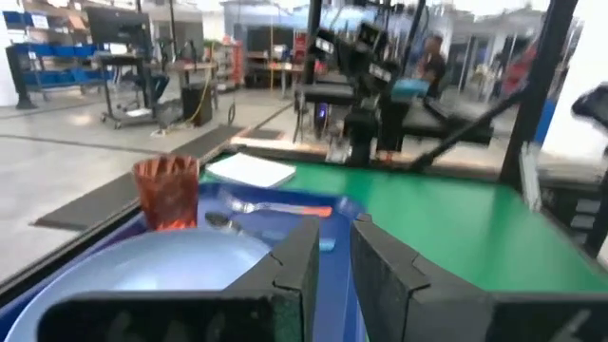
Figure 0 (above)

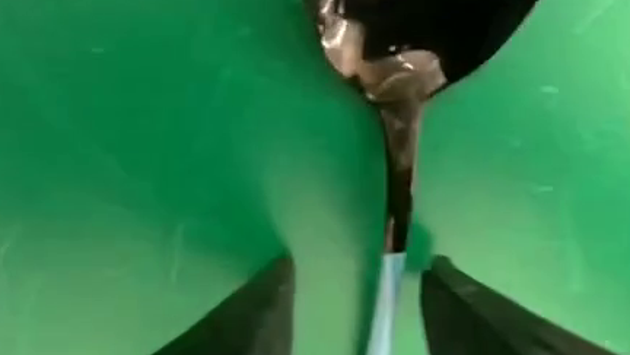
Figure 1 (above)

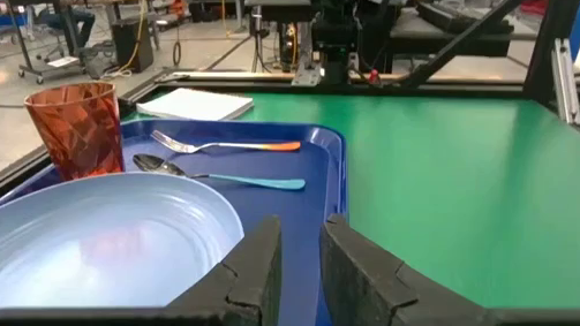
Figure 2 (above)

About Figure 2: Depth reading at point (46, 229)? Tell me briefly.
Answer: Somewhere near 34.5 cm.
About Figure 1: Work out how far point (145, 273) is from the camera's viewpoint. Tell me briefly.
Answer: Maybe 10.8 cm.
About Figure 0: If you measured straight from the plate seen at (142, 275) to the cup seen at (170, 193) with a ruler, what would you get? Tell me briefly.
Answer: Roughly 11.6 cm.
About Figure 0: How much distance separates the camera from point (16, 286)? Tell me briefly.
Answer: Looks like 35.3 cm.
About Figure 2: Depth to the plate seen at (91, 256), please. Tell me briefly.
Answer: 32.5 cm.
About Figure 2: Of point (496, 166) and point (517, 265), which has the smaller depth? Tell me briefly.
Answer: Point (517, 265) is closer to the camera.
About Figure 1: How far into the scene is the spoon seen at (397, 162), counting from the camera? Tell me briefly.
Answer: 9.3 cm or so.
